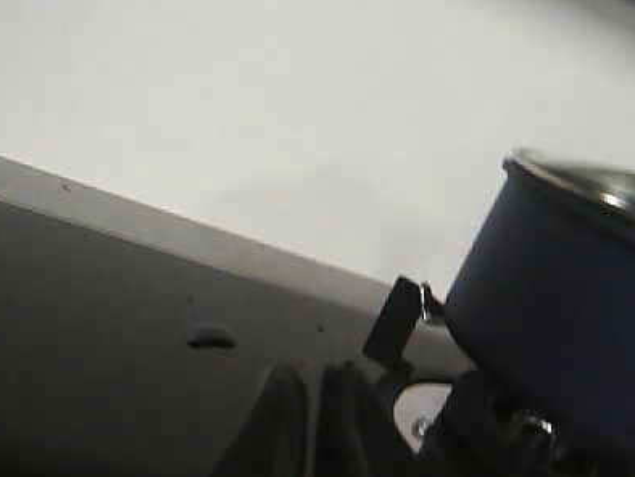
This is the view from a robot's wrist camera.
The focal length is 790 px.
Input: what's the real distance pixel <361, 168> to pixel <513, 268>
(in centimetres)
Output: 28 cm
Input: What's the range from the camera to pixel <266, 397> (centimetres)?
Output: 10 cm
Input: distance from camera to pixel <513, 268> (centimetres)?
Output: 33 cm
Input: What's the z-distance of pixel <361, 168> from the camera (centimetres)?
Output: 60 cm
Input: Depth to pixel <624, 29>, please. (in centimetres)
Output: 60 cm
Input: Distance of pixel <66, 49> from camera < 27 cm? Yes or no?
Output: no
